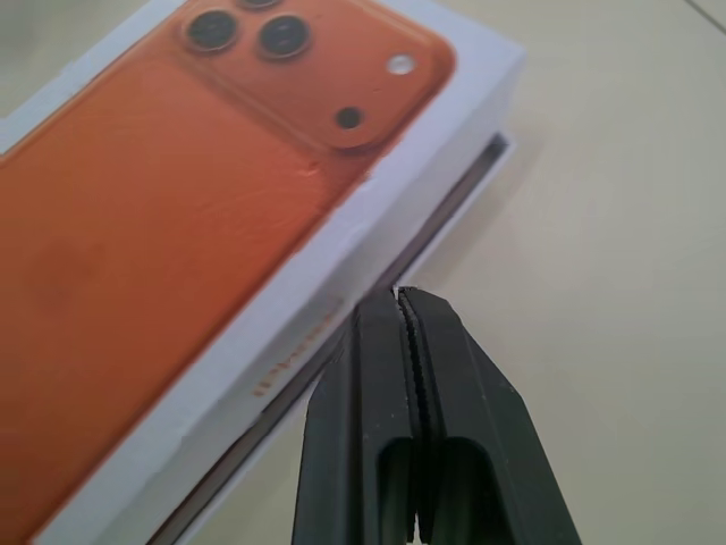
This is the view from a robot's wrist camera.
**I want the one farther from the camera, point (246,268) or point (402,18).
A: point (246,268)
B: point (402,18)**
B: point (402,18)

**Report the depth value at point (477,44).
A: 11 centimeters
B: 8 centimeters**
A: 11 centimeters

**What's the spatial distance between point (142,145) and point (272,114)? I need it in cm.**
3 centimeters

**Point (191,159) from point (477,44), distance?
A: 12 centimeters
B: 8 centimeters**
B: 8 centimeters

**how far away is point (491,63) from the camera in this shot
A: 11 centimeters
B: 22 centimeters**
A: 11 centimeters

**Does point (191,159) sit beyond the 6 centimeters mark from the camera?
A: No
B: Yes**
B: Yes

